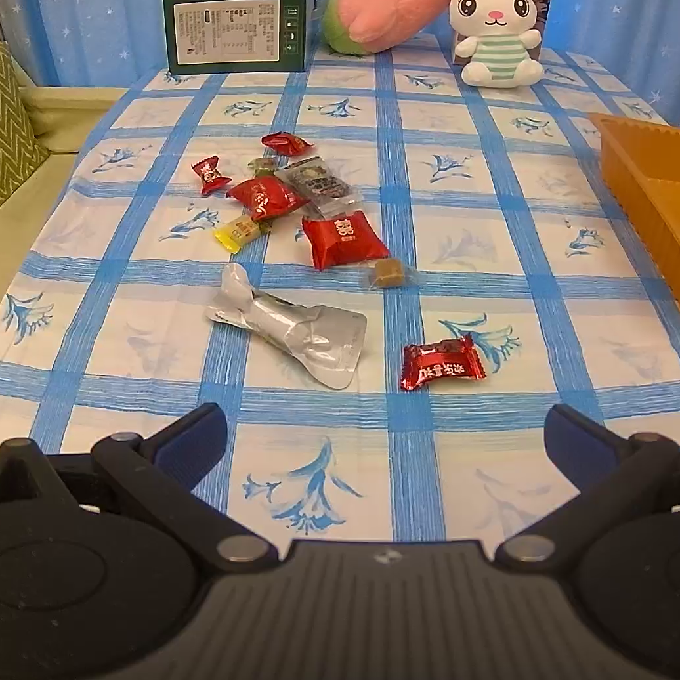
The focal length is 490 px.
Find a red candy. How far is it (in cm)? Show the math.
Position in the image: (442, 363)
Edges: (401, 368), (479, 355)
Span in the image = sqrt((479 - 401)^2 + (368 - 355)^2) = 79 px
Physical span ≈ 5.1 cm
Depth = focal length * physical span / span in the image = 490 * 5.1 / 79 = 31.6 cm
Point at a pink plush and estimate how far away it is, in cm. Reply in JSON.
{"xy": [392, 8], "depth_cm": 63.8}
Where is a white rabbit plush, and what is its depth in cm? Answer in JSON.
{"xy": [499, 27], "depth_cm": 58.9}
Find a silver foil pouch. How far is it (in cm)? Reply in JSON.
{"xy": [295, 326], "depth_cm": 31.2}
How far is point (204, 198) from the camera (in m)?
0.429
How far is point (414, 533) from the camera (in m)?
0.245
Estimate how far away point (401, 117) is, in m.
0.558
